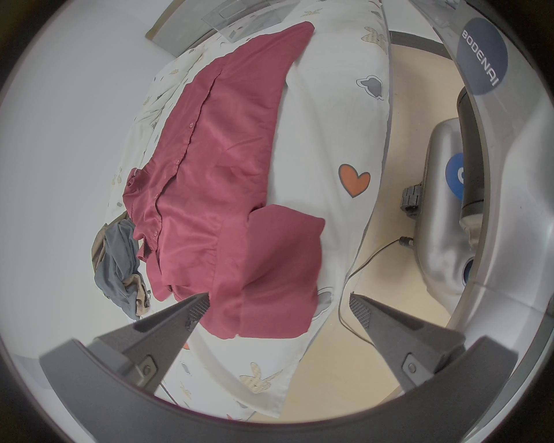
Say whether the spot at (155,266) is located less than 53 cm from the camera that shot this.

yes

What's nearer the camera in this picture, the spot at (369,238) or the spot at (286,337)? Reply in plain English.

Comparing how far the spot at (369,238) and the spot at (286,337) are from the camera, the nearer is the spot at (286,337).

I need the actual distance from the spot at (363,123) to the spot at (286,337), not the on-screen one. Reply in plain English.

The distance from the spot at (363,123) to the spot at (286,337) is 23.0 cm.

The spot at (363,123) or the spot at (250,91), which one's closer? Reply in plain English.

Comparing how far the spot at (250,91) and the spot at (363,123) are from the camera, the nearer is the spot at (363,123).

